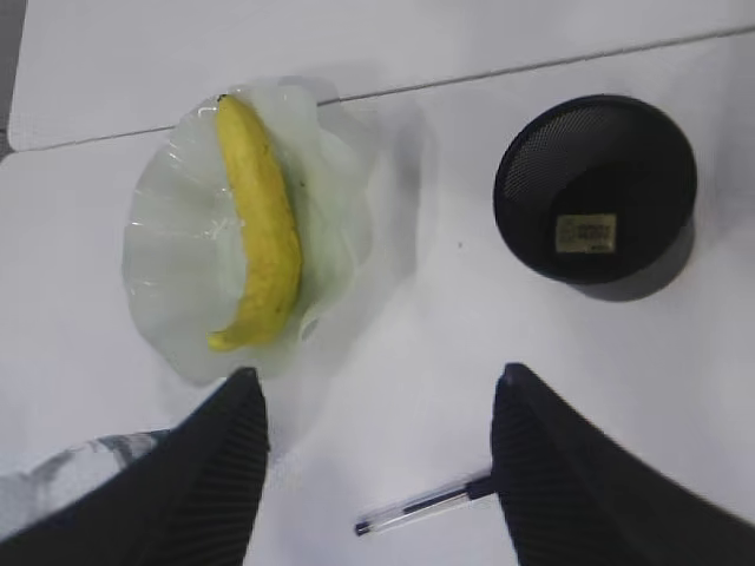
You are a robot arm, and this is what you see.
1. can u tell if the banana is left or right of gripper
Left
2. How far in front of the end effector tip, along its axis, is the banana in metres?
Approximately 0.318 m
